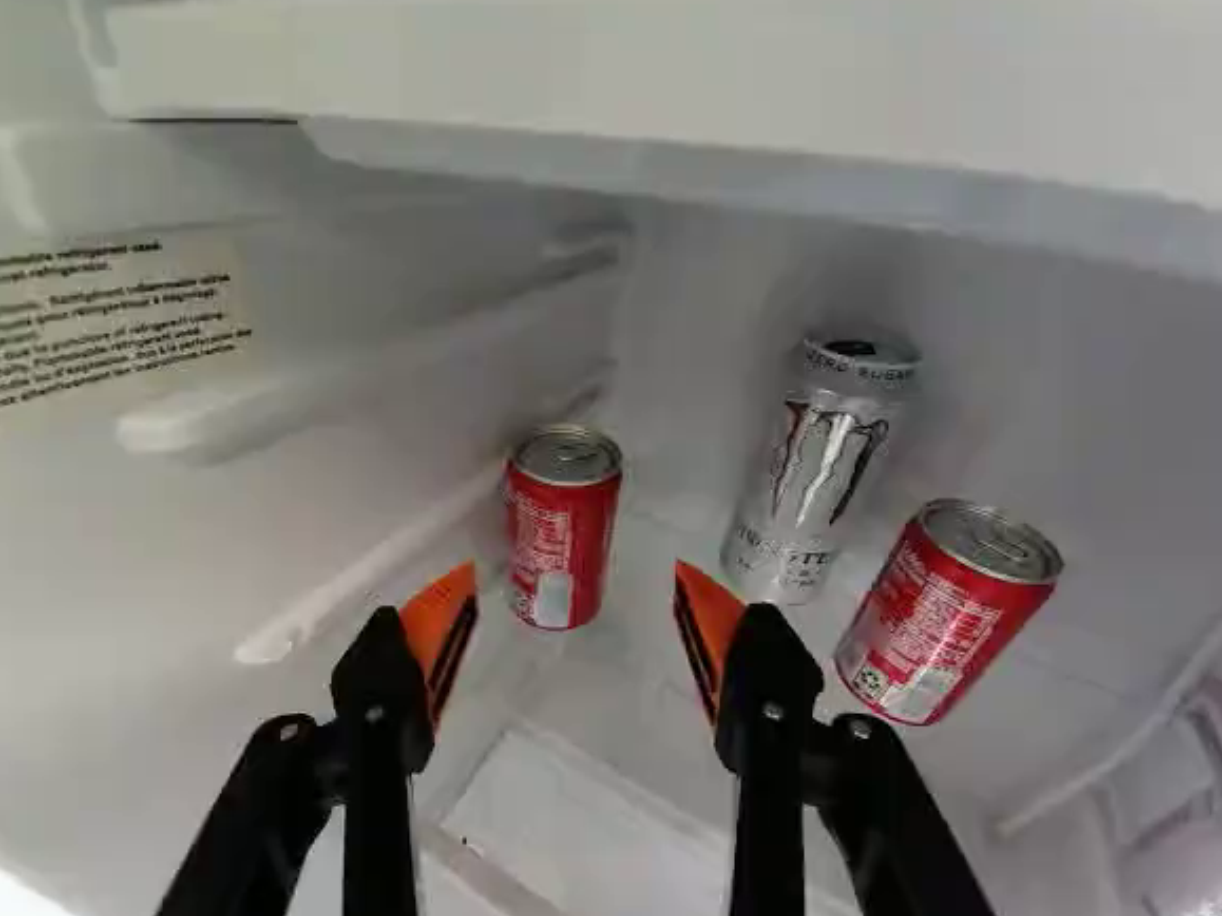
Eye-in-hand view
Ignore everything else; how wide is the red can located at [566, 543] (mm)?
52 mm.
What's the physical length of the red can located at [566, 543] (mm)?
111 mm.
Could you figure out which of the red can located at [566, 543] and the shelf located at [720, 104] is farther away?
The red can.
